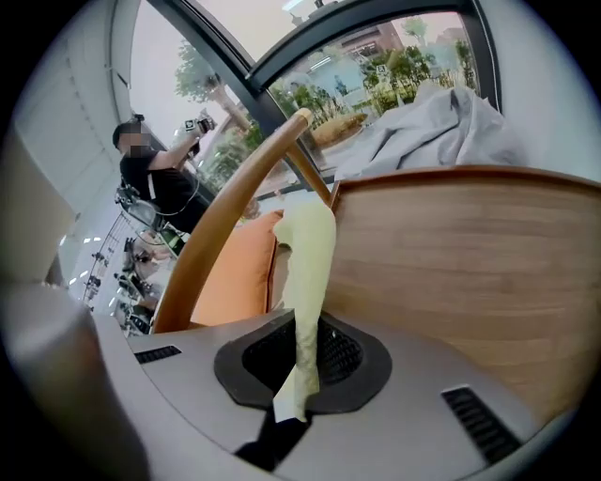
**Question:** the depth at the cloth near [308, 273]? [cm] Number only.
**Answer:** 8.8

**Question:** Looking at this photo, what's the depth of the point at [351, 165]? [cm] Number only.
**Answer:** 58.7

**Question:** Find the distance between the point at [196, 242] and the camera. [cm] Number only.
**Answer:** 9.0

**Question:** Say whether the point at [312, 332] is located less than 20 centimetres from the camera that shot this. Reply YES or NO.
**Answer:** YES.

**Question:** What is the distance between the camera and the point at [376, 300]? [cm] Number only.
**Answer:** 12.5

**Question:** Can you estimate how far the cloth near [308, 273] is from the point at [336, 323]? [cm] Number only.
**Answer:** 3.5

**Question:** The point at [376, 300] is how far from the point at [312, 332]? [cm] Number only.
**Answer:** 7.5

**Question:** How far from the point at [296, 197] is the point at [329, 256]? [cm] Number only.
**Answer:** 86.0

